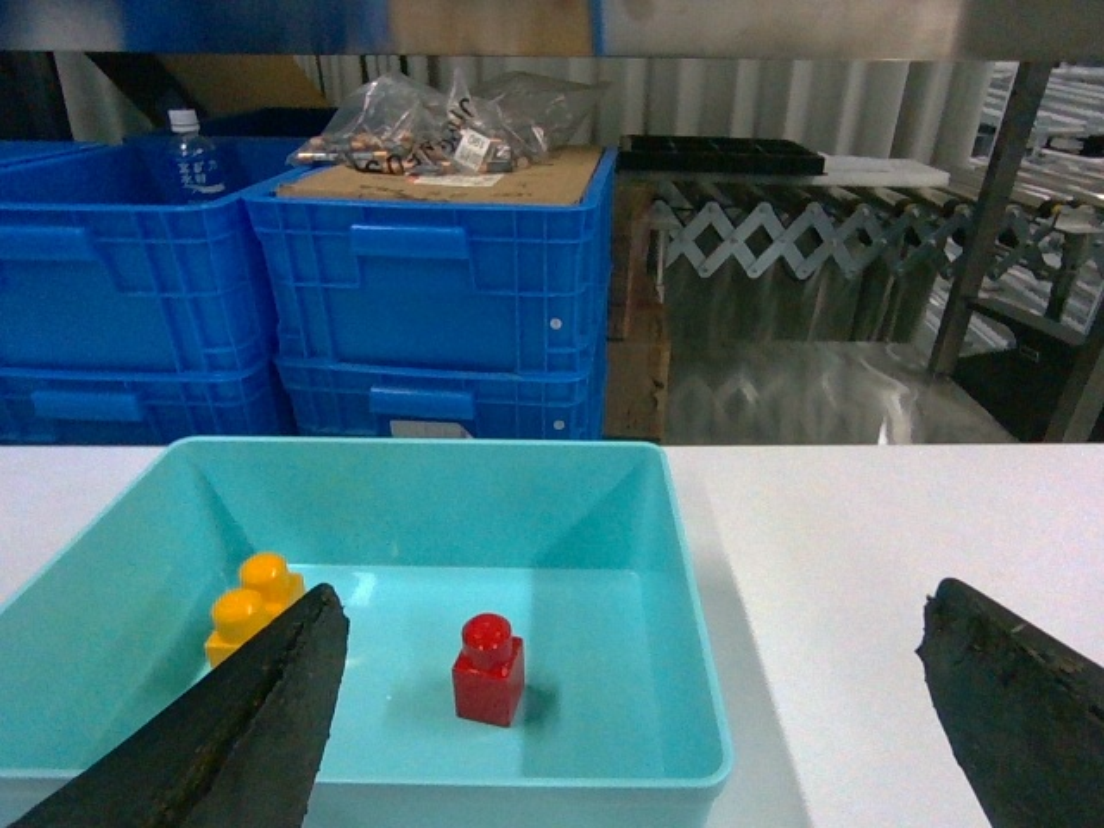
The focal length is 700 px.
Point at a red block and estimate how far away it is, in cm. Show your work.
Position in the image: (489, 671)
Edges: (456, 660), (523, 677)
Span in pixels = √((523 − 456)² + (677 − 660)²) = 69 px
True span ≈ 3.7 cm
Depth = focal length × true span ÷ span in pixels = 700 × 3.7 ÷ 69 = 37.5 cm
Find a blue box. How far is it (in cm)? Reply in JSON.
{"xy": [121, 280], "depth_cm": 61.3}
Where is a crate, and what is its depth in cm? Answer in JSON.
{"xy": [244, 495], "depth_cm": 45.7}
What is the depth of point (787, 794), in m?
0.34
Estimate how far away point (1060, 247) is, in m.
1.53
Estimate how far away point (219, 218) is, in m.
0.60
